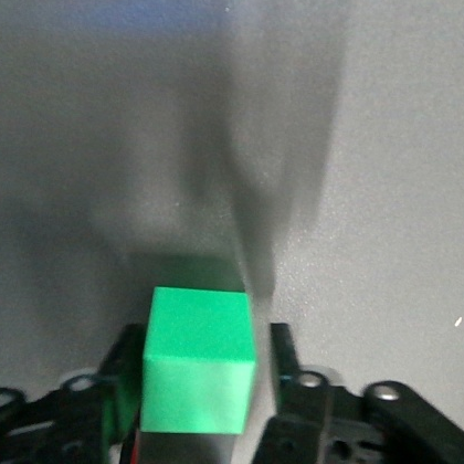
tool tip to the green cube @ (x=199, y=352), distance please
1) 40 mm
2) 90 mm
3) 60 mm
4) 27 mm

1

